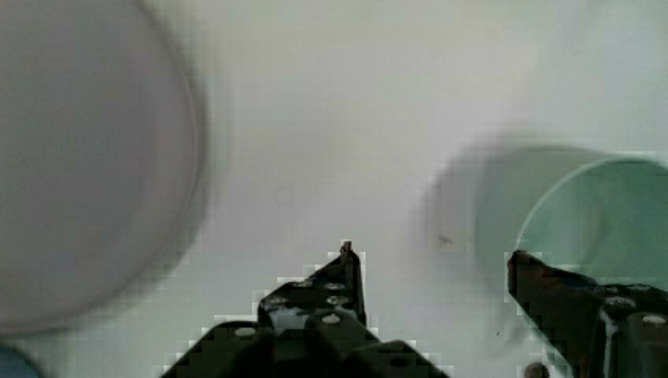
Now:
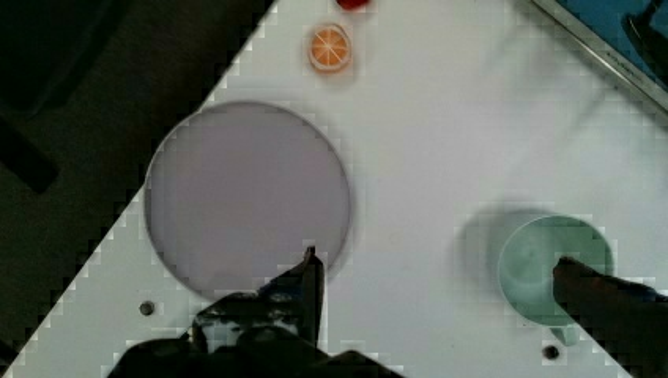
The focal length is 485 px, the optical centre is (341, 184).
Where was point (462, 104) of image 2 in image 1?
out of view
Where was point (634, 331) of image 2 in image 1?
on the gripper
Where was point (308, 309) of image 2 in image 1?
on the gripper
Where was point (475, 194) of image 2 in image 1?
out of view
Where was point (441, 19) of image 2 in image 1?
out of view
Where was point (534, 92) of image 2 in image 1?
out of view
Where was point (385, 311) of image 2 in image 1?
out of view
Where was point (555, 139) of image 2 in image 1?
out of view
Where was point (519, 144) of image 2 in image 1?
out of view
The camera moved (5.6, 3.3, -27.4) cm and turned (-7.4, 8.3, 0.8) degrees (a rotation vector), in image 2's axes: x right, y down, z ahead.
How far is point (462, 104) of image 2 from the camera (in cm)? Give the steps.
In image 1: out of view, so can't triangulate
Depth by eye ≈ 53.7 cm
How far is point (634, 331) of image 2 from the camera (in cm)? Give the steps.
In image 1: it moves with the camera, so can't triangulate
Depth by eye ≈ 12.6 cm
